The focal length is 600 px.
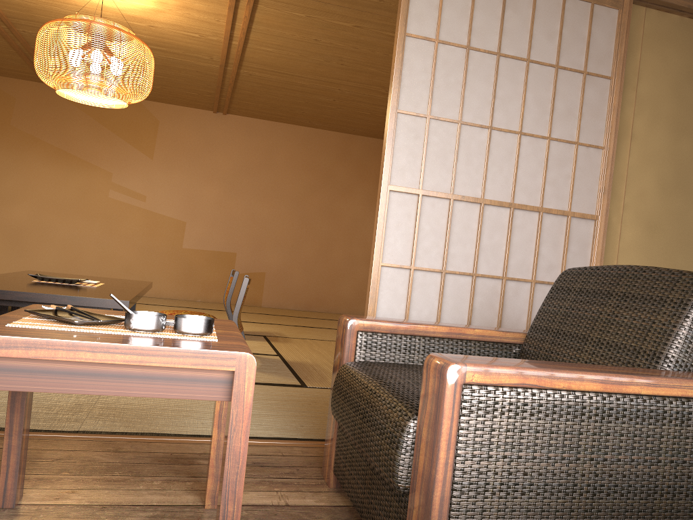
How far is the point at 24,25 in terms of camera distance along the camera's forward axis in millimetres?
5350

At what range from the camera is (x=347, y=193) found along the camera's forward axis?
8351mm

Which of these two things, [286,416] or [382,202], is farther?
[286,416]

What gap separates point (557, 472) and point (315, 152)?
24.2ft

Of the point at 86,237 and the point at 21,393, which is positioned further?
the point at 86,237

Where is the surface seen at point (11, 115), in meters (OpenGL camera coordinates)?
(-4.06, 1.90, -7.28)

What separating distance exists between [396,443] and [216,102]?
6719 mm

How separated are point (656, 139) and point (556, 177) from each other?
3.20 feet

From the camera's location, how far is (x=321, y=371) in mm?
3808

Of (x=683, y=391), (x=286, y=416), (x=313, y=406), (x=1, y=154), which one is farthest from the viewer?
(x=1, y=154)

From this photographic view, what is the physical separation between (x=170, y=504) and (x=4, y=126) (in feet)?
23.5

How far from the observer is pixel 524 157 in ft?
11.3

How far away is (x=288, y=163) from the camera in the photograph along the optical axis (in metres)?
8.13

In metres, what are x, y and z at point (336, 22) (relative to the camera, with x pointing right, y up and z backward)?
(-0.07, 1.88, -4.54)

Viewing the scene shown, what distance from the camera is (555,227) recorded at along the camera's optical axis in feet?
12.1

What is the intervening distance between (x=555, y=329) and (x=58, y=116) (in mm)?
7292

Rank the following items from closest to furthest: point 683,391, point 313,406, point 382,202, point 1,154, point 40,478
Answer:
point 683,391, point 40,478, point 382,202, point 313,406, point 1,154

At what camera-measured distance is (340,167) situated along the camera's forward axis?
8313 millimetres

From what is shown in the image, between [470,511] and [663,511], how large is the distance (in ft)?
1.44

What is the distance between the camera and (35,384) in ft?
3.53

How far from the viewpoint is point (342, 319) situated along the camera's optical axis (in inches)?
74.6

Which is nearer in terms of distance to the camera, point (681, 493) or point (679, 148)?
point (681, 493)

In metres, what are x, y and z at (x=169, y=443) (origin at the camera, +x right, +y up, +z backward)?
(-0.62, -0.60, -2.09)
